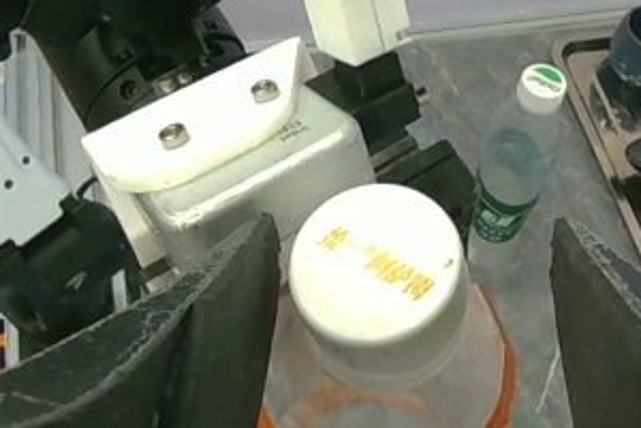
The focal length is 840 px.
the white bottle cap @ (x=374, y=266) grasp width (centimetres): 2.8
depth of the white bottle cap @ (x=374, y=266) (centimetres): 13.9
